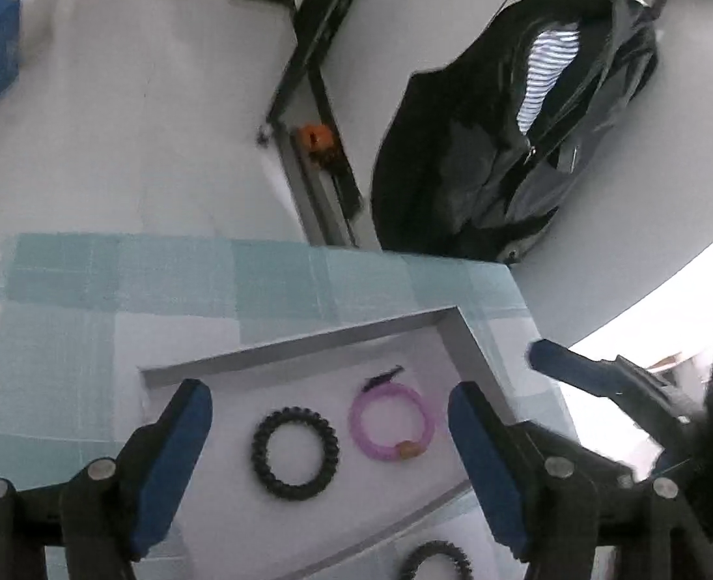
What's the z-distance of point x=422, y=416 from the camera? Around 246 millimetres.
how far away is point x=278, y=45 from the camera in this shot Around 1448 millimetres.
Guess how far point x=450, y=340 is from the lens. Around 242 millimetres.
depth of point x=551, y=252 Around 484 millimetres.
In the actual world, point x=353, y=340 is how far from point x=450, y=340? Around 69 millimetres.
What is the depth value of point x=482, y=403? Around 102 millimetres.
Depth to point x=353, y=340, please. Around 208 millimetres.
